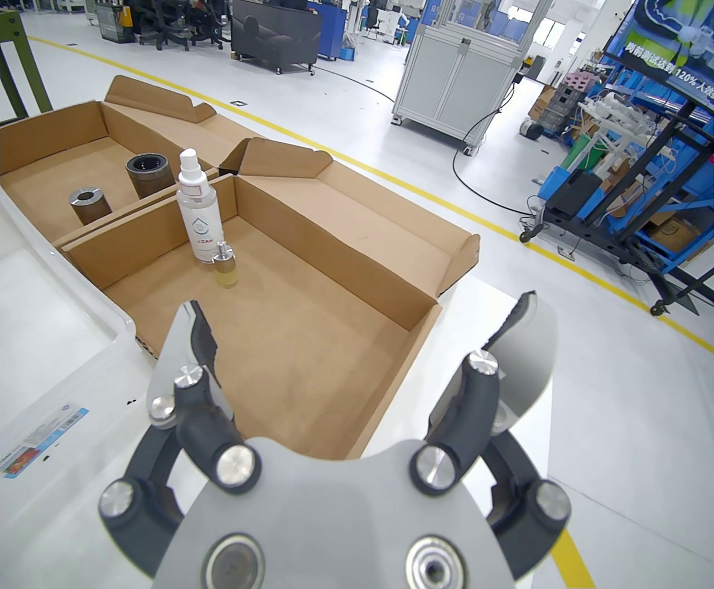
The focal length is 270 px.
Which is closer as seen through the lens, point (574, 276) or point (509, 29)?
point (574, 276)

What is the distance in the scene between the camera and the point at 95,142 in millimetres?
461

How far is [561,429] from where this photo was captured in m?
0.97

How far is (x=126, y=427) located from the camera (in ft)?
0.75

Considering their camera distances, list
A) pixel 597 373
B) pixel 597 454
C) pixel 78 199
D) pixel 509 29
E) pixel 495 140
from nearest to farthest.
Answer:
pixel 78 199
pixel 597 454
pixel 597 373
pixel 509 29
pixel 495 140

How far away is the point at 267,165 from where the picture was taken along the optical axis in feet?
1.35

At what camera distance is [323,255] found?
36.7 cm

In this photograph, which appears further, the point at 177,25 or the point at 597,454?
the point at 177,25

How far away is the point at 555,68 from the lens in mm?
4653

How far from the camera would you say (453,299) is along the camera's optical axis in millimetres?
413

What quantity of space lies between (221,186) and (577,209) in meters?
2.21

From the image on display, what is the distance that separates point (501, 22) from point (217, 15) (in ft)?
11.61

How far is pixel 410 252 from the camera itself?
1.280ft

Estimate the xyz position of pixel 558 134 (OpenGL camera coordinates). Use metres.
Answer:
(3.130, 2.235, -3.708)

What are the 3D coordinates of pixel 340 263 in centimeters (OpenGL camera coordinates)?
(-1.0, 2.8, -35.8)

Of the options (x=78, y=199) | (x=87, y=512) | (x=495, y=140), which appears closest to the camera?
(x=87, y=512)

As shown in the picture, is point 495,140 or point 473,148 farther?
point 495,140

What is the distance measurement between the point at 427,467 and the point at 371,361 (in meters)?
0.26

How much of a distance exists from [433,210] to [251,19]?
3.21 m

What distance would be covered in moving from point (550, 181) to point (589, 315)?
114.3cm

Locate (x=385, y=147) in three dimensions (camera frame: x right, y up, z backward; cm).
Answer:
(31.8, 117.4, -225.6)

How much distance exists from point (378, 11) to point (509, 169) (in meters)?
6.01

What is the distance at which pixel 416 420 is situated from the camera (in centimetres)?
28.2
